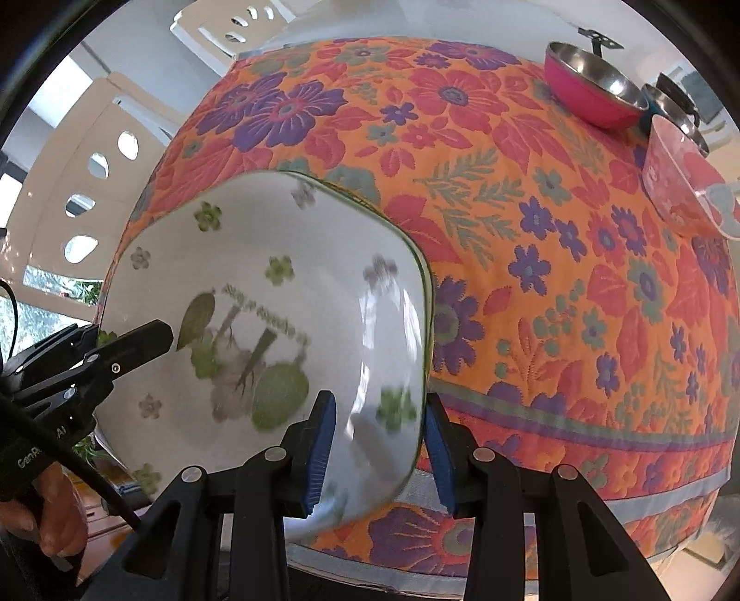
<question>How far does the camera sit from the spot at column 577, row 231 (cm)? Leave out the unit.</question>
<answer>16</answer>
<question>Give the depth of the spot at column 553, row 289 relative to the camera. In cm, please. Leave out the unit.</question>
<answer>15</answer>
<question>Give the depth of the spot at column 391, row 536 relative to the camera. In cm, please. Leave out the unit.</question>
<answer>14</answer>
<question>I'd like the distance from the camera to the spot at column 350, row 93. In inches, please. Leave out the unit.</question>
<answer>8</answer>
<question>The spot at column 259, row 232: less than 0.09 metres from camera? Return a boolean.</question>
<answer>false</answer>
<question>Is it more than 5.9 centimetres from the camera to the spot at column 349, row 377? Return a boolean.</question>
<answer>true</answer>
